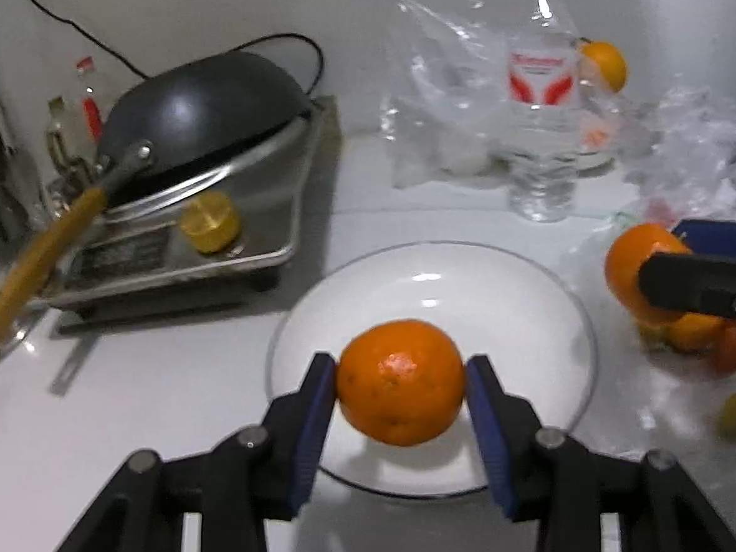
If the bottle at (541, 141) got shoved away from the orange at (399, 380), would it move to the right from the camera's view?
yes
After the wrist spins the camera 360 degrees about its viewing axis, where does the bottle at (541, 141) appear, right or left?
right
